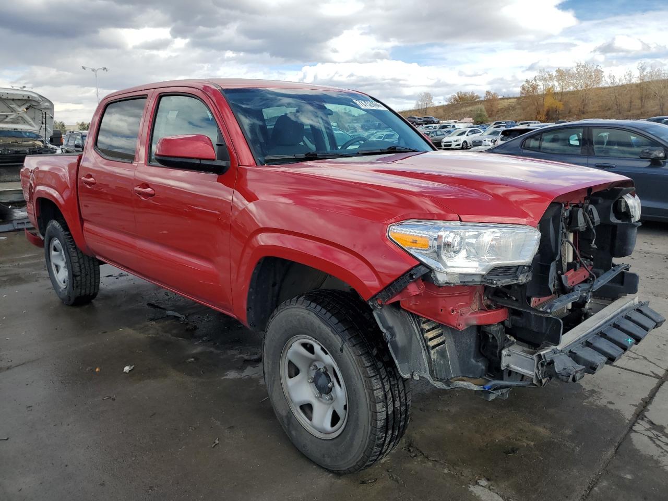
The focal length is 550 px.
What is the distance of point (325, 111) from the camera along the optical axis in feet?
11.6

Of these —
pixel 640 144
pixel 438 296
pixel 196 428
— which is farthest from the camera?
pixel 640 144

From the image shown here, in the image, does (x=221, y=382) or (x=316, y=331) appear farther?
(x=221, y=382)

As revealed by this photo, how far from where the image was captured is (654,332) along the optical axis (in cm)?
424

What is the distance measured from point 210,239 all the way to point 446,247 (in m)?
1.49

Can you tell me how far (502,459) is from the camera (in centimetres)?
272

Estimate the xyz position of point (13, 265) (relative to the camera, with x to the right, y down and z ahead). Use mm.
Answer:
(-4111, 198, 7020)

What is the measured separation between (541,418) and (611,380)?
73 cm

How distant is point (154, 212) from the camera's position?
3502mm

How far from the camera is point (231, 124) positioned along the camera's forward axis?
3047mm

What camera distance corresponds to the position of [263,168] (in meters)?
2.80

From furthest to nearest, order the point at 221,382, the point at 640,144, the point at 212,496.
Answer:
the point at 640,144 > the point at 221,382 > the point at 212,496

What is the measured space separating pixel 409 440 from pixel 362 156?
164 cm

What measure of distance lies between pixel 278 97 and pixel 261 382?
1830 millimetres

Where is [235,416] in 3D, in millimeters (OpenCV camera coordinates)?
(-574, 965, 3174)

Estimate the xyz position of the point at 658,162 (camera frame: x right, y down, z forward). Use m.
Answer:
(4.20, -1.14, 7.06)

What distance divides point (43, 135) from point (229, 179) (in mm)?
11661

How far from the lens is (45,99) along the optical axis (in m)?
11.6

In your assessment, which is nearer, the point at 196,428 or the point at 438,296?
the point at 438,296

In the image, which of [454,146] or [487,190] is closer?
[487,190]

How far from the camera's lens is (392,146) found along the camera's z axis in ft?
11.9

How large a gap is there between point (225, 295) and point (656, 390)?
2665 millimetres

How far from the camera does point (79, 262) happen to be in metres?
4.91
